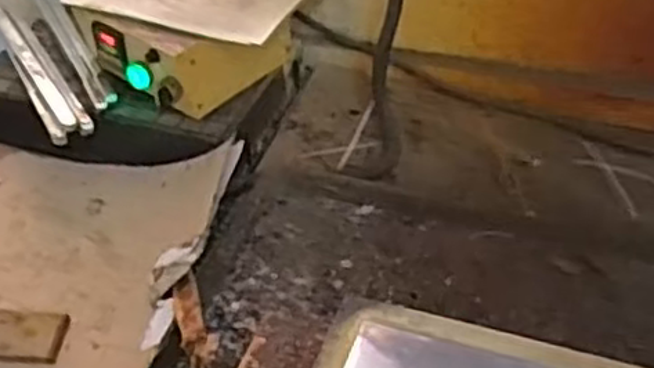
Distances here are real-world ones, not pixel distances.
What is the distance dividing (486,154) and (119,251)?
0.398 metres

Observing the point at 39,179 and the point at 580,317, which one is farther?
the point at 39,179

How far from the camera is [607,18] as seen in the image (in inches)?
37.46

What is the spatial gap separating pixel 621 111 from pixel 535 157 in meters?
0.116

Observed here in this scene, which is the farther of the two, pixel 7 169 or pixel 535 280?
pixel 7 169

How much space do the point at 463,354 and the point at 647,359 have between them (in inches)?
7.27

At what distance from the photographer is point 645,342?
735mm

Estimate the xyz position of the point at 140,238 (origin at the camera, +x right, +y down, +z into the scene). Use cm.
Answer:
(-19.1, 5.6, 88.3)

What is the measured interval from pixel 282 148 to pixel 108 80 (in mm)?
219

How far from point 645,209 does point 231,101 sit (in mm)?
437

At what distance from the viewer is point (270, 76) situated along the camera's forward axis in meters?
0.987

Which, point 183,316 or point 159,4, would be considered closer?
point 183,316

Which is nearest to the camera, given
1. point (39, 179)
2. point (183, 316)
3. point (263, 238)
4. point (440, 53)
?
point (183, 316)

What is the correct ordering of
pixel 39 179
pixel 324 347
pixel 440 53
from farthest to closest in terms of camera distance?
pixel 440 53 → pixel 39 179 → pixel 324 347

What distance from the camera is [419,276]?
0.812 meters

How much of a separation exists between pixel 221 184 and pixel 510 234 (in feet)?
0.916

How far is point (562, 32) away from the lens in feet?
3.233

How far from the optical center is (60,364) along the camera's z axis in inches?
30.32

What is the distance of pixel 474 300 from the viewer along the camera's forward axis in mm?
779

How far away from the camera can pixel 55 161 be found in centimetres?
98.0

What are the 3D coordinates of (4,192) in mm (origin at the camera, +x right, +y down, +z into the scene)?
(-356, 10, 943)

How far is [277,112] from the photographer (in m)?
1.030

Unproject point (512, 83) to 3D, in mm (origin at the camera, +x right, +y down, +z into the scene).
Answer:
(209, -114, 1020)
